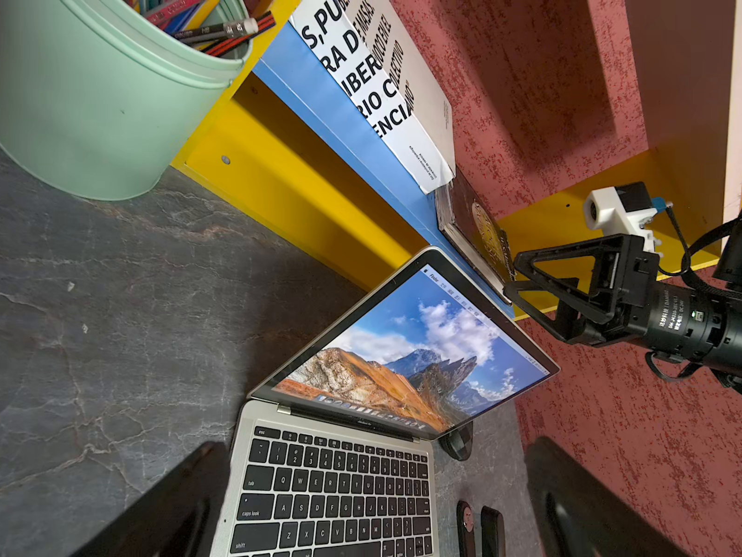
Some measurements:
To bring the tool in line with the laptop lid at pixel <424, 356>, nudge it right.
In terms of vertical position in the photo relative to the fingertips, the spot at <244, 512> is further down.
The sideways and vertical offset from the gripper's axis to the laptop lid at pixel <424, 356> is 4.5 cm to the right and 10.8 cm down.
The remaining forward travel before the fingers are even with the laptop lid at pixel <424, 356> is 16.8 cm.
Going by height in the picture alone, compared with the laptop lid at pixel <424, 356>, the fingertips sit lower.
